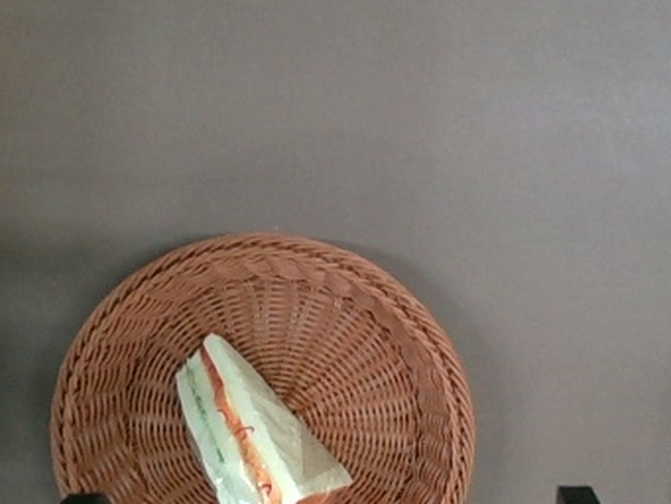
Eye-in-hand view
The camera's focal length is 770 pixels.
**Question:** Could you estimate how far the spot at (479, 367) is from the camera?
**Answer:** 58.0 centimeters

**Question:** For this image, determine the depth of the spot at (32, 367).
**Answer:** 60.9 centimeters

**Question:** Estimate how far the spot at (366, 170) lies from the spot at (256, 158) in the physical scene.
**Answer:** 8.1 centimeters

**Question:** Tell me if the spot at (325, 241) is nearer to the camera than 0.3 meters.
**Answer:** No

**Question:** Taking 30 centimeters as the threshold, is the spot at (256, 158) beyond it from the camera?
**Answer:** Yes

